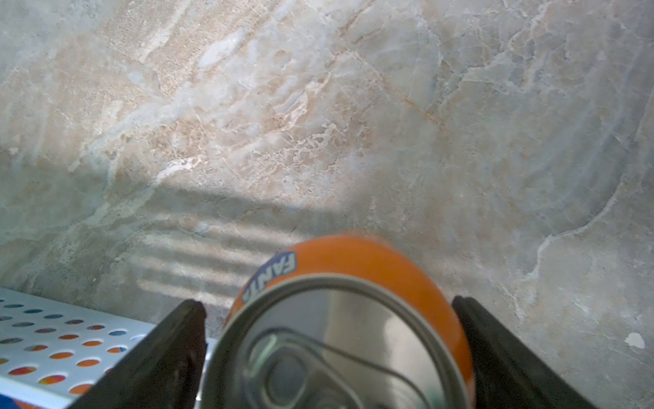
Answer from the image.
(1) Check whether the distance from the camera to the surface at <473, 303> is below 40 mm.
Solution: No.
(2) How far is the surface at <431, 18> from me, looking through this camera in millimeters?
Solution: 178 mm.
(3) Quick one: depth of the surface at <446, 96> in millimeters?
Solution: 172 mm.
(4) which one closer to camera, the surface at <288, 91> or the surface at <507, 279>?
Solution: The surface at <507, 279>.
